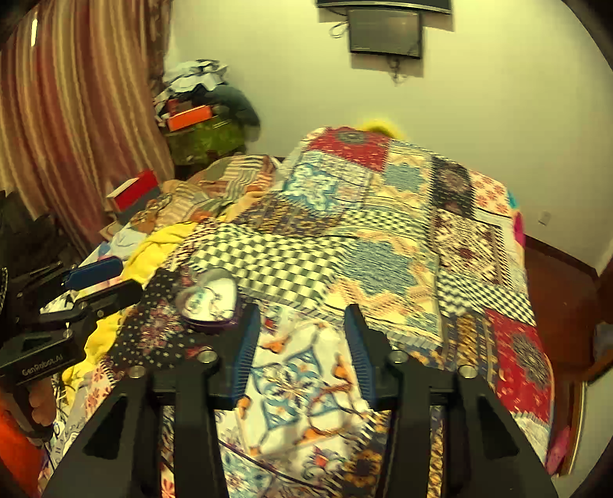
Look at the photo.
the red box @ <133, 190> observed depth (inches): 37.6
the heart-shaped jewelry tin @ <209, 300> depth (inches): 12.8
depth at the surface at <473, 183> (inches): 23.2
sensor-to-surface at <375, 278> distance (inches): 14.0
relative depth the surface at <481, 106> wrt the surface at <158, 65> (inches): -15.5
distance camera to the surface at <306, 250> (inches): 15.4
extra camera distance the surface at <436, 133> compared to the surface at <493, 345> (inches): 35.9
